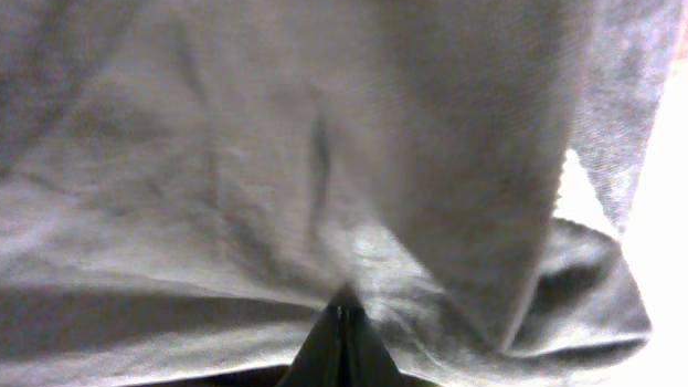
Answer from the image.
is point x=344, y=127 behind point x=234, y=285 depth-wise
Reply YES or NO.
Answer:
NO
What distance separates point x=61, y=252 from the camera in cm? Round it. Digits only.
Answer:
9
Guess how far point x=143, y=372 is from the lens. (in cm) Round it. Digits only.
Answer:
11
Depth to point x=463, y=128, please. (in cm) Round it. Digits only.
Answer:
7
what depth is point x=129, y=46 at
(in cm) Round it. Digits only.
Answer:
7
